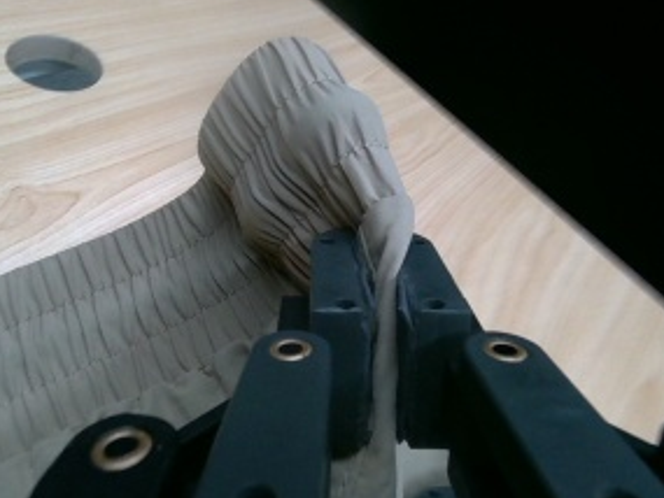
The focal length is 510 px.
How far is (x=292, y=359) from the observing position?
70 mm

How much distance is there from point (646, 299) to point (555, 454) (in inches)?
15.59

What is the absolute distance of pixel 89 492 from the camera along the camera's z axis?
52mm

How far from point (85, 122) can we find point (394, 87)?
9.78 inches

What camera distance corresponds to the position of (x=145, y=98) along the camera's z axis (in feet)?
0.975

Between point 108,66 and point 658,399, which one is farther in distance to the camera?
point 658,399

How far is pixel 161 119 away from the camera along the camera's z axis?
0.962 ft

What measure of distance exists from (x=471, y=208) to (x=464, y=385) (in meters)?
0.308

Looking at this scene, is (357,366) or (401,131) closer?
(357,366)

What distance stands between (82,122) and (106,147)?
2.1 cm

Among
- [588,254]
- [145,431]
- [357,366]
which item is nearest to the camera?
[145,431]

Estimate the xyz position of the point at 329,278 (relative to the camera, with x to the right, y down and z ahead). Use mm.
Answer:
(0, 5, 90)

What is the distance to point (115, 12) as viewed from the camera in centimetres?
33.3

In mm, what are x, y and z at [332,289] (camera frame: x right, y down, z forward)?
(0, 7, 86)

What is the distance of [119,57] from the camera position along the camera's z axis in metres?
0.310

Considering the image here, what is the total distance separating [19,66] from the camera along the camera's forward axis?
281 millimetres

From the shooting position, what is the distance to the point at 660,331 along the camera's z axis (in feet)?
1.214
